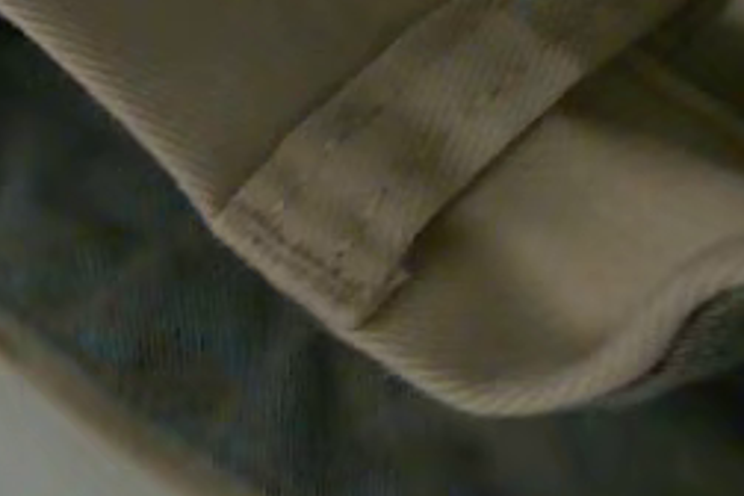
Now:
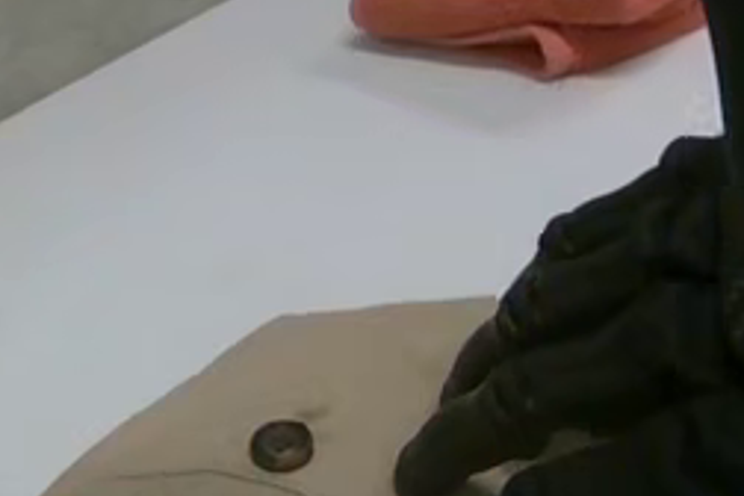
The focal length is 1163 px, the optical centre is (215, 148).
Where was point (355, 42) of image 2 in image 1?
out of view
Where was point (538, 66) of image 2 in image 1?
out of view
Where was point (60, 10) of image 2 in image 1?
out of view
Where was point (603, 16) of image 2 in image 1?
out of view
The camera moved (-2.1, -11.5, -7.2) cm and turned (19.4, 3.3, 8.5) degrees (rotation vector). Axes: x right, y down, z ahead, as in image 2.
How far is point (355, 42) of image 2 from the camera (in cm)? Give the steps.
Match in image 1: out of view, so can't triangulate
Depth by eye ≈ 75.1 cm
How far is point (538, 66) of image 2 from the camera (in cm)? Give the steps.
Match in image 1: out of view, so can't triangulate
Depth by eye ≈ 63.0 cm
